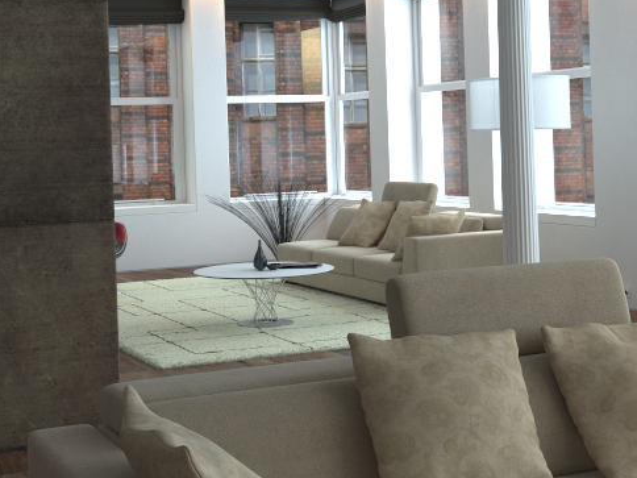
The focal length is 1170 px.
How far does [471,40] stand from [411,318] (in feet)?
24.5

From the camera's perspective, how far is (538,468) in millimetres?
3105

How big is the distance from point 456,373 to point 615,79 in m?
6.13

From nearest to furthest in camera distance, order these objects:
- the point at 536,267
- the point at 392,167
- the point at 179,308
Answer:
the point at 536,267, the point at 179,308, the point at 392,167

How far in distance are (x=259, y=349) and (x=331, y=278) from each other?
258cm

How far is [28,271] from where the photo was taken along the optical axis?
5163 millimetres

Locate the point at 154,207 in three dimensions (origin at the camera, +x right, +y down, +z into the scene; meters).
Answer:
(-1.76, -0.34, 12.46)

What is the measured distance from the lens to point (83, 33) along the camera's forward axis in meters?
5.19

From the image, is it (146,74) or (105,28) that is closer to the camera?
(105,28)

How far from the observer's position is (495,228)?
919cm

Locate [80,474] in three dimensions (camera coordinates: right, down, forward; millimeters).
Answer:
(-545, 537, 2705)

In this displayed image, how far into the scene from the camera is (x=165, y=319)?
8.86 m

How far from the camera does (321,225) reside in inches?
525

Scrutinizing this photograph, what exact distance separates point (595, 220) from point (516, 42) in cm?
351

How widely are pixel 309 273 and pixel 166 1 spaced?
18.0ft

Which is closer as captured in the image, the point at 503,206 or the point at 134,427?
the point at 134,427

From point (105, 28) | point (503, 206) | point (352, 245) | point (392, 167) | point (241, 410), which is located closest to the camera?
point (241, 410)

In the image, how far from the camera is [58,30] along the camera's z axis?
5.15 meters

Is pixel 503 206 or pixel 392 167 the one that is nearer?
pixel 503 206

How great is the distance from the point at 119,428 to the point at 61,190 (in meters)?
2.38

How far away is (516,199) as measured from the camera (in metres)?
5.93

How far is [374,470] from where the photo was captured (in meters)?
3.07

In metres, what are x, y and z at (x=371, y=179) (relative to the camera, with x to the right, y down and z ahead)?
(0.56, -0.63, 12.28)
